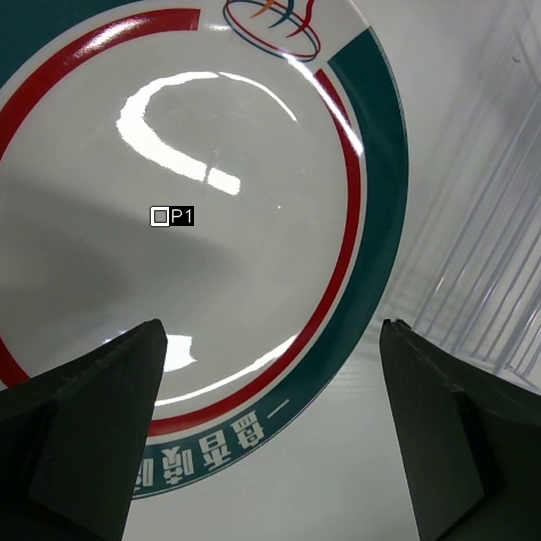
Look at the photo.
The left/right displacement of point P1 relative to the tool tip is 0.039 m to the left.
